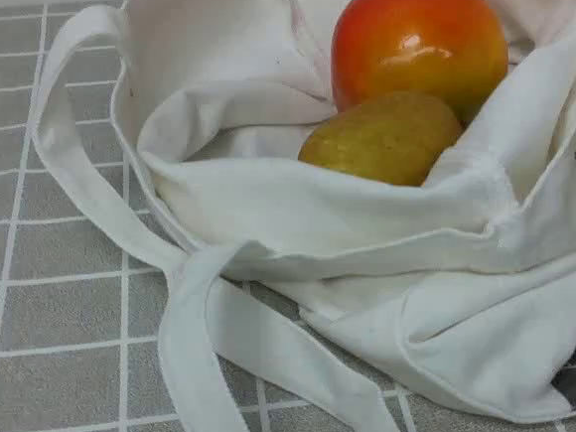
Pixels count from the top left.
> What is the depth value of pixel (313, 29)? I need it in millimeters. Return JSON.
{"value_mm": 391}
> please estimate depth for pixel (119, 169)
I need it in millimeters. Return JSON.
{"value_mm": 391}
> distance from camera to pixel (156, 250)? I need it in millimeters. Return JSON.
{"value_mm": 329}
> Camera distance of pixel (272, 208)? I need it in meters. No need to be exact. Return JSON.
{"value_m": 0.28}
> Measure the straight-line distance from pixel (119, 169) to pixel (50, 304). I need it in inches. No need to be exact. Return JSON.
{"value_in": 3}
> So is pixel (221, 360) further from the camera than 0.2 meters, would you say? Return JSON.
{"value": true}
